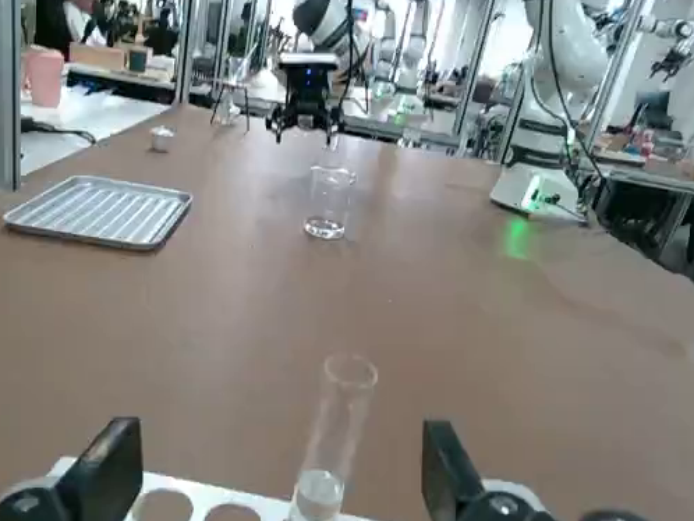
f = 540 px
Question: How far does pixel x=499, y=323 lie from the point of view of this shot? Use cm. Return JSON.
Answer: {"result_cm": 68}

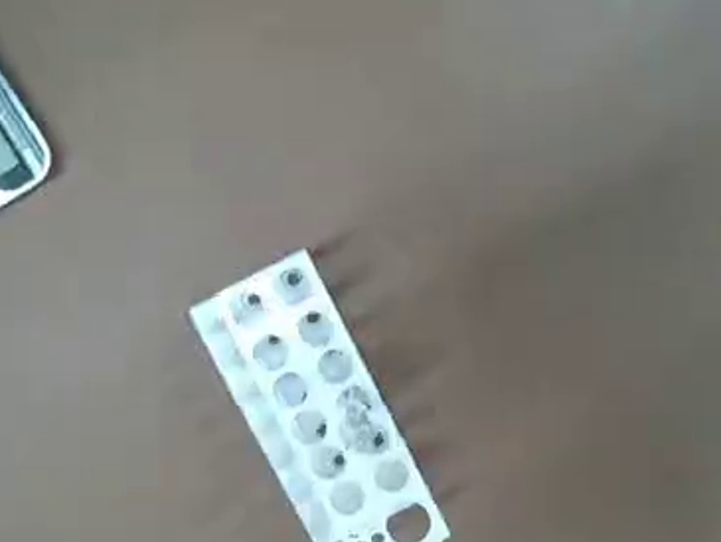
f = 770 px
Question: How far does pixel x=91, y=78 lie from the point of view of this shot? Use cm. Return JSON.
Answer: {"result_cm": 59}

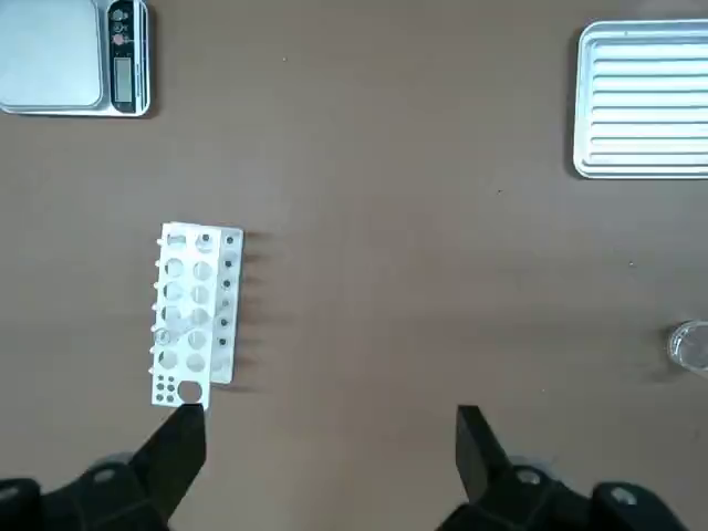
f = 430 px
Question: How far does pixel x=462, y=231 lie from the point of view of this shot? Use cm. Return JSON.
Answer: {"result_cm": 59}

